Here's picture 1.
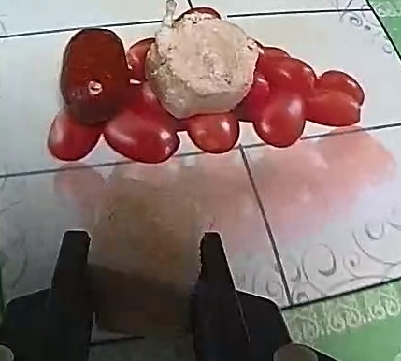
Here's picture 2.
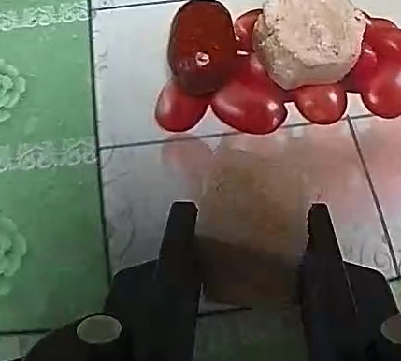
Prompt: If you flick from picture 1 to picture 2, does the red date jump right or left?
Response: right

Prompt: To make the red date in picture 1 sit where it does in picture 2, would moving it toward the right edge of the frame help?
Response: yes

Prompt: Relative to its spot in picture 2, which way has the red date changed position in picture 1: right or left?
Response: left

